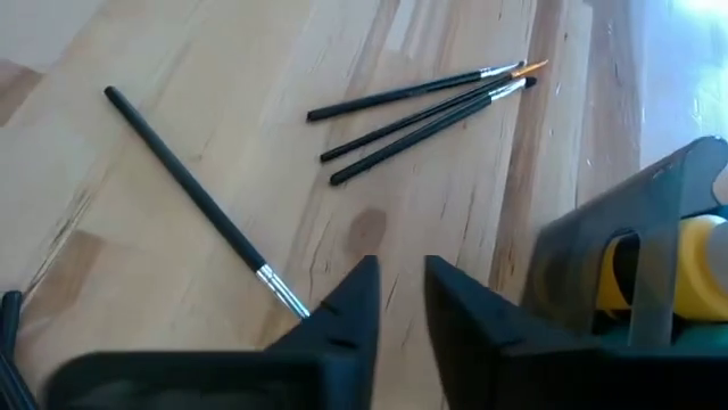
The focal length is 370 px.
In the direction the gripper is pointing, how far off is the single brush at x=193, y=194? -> ~2.0 inches.
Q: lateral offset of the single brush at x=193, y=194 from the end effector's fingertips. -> 3.4 inches to the left.
